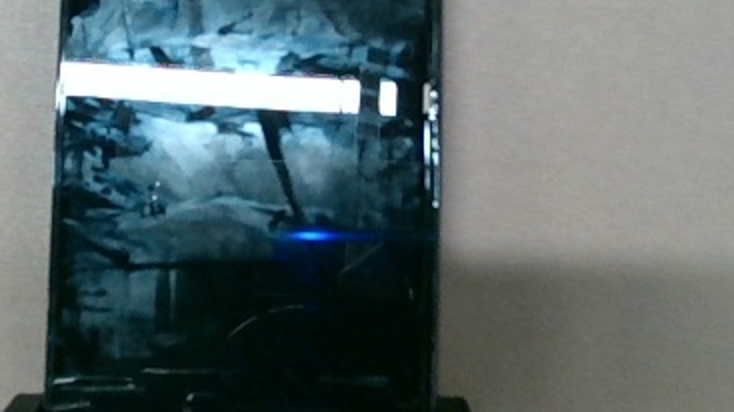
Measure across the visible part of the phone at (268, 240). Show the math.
Real size ≈ 7.0 cm
Edge pixels: (52, 236), (436, 244)
Apparent size = √((436 - 52)² + (244 - 236)²) = 384 px
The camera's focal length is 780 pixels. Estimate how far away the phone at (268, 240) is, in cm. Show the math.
Depth = focal length · real size / apparent size = 780 · 7.0 / 384 = 14.2 cm
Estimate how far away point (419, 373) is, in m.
0.137
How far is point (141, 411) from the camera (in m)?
0.139
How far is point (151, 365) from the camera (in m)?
0.140
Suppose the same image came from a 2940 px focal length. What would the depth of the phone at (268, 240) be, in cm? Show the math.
Depth = focal length · real size / apparent size = 2940 · 7.0 / 384 = 53.6 cm
